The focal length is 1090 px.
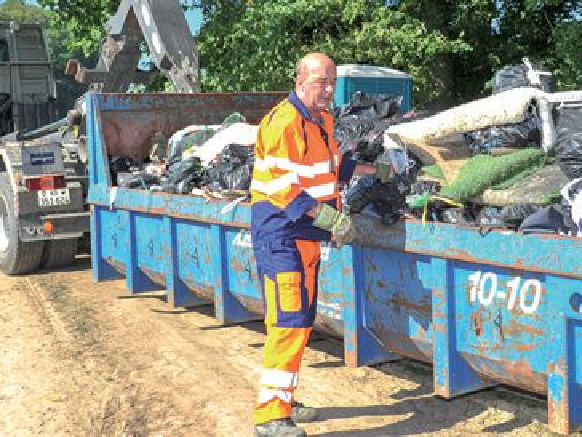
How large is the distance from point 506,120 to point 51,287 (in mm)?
5509

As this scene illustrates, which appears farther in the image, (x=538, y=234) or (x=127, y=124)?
(x=127, y=124)

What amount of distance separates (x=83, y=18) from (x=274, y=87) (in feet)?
12.7

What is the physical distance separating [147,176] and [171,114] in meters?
1.07

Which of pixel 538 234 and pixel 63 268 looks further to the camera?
pixel 63 268

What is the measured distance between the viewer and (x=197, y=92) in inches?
365

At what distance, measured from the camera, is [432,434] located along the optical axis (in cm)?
482

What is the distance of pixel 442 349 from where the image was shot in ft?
14.9

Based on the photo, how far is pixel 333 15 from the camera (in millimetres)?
15225

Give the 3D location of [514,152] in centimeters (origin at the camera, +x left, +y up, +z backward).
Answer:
(-102, 30, -492)

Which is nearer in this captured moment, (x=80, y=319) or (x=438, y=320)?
(x=438, y=320)

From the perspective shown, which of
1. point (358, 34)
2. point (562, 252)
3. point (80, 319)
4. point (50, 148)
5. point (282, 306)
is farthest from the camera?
point (358, 34)

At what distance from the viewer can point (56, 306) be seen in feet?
28.0

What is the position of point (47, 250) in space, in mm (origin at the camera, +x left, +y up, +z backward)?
(2187, -289, -10163)

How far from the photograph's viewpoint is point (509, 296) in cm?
421

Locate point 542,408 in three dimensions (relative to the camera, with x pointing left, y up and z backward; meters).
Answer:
(-1.17, -0.89, -4.97)

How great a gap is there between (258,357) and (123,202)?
4.85 feet

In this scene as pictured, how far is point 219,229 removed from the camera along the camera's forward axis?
613cm

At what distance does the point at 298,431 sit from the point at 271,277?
67 cm

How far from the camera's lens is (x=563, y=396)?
4.02m

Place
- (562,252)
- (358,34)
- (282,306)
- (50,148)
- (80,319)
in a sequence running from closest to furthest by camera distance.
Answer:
1. (562,252)
2. (282,306)
3. (80,319)
4. (50,148)
5. (358,34)

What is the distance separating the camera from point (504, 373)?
4406 millimetres

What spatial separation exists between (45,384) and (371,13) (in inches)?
397
